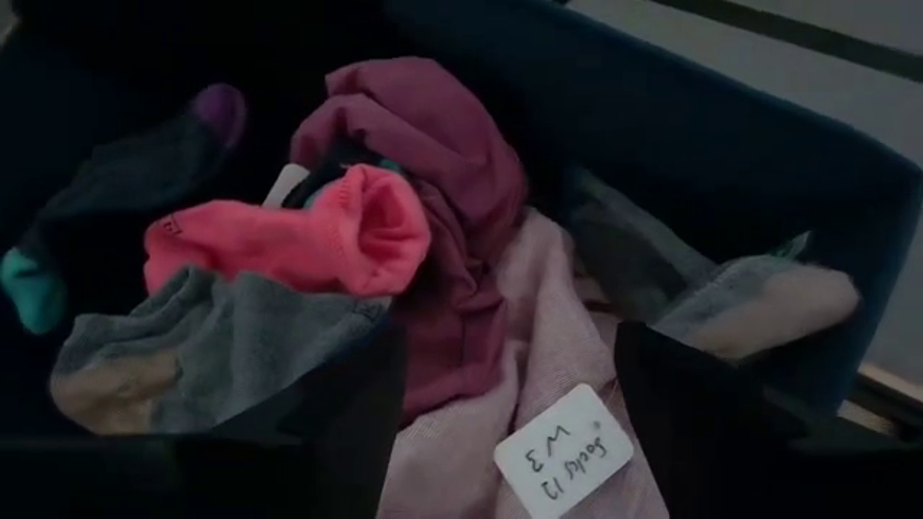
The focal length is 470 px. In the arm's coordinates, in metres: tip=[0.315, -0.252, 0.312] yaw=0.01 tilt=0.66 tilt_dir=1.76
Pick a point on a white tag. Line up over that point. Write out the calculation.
White tag: pixel (567, 454)
Going straight down, the gripper lands at: (520, 367)
Error right in the image ≈ 0.017 m
Error up in the image ≈ -0.034 m
Image right, in the arm's axes = (cos(yaw), sin(yaw)) = (cos(0.01), sin(0.01)) = (1.000, 0.010)
Image up, in the arm's axes = (-sin(yaw), cos(yaw)) = (-0.010, 1.000)
Move = error right * image right + error up * image up = 0.017 * (1.000, 0.010) + (-0.034) * (-0.010, 1.000) = (0.017, -0.034) m
Target = tip + move = (0.315, -0.252) + (0.017, -0.034) = (0.332, -0.286) m
Distance to move = sqrt(0.017^2 + (-0.034)^2) = 0.038 m
Lined up before moving (within 0.02 m)? 0.038 >= 0.02, so no
